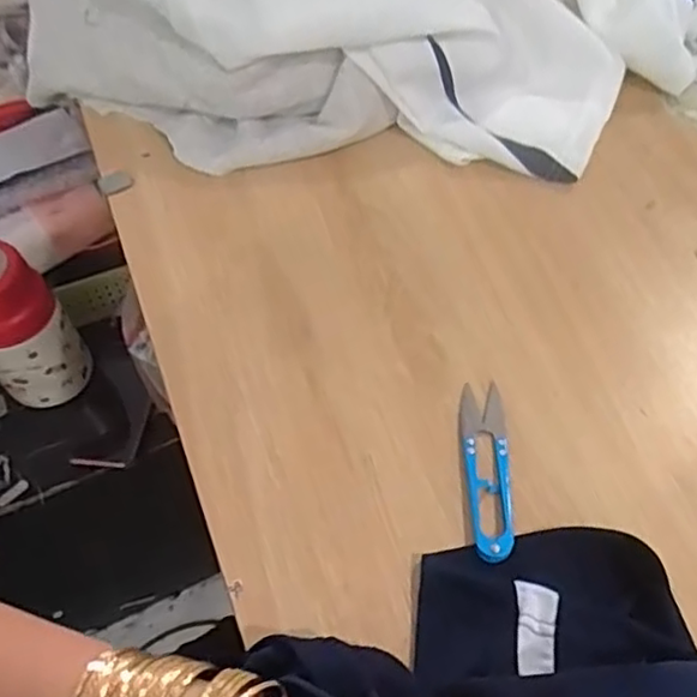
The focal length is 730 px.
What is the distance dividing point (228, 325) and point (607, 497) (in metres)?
0.28

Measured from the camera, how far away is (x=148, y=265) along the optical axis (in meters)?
0.56

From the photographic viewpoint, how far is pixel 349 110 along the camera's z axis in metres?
0.59

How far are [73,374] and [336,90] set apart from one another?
49.3cm

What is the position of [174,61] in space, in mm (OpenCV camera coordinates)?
(-131, -221, 605)

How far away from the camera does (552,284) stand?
1.703 feet

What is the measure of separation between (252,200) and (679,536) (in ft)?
1.31

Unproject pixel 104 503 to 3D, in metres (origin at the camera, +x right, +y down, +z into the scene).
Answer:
(-0.271, 0.180, 0.861)

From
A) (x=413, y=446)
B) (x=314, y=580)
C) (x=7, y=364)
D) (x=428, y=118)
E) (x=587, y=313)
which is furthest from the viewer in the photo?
(x=7, y=364)

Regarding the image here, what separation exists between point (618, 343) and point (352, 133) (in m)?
0.28

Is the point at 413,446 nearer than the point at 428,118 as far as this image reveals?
Yes

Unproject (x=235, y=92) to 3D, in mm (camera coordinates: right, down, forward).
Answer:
(-84, -197, 598)

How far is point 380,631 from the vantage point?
0.40 m

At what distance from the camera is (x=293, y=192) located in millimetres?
593

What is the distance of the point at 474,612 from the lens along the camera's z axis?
1.288ft

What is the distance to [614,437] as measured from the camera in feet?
1.49

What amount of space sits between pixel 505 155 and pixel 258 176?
20.0 cm

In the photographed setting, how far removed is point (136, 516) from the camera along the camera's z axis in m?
0.86

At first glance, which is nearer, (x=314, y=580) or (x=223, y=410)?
(x=314, y=580)

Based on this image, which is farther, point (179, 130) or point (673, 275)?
point (179, 130)

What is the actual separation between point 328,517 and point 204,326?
0.17 metres

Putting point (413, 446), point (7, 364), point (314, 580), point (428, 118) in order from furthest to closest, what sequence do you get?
point (7, 364)
point (428, 118)
point (413, 446)
point (314, 580)

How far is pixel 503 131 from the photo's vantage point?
60.4 cm
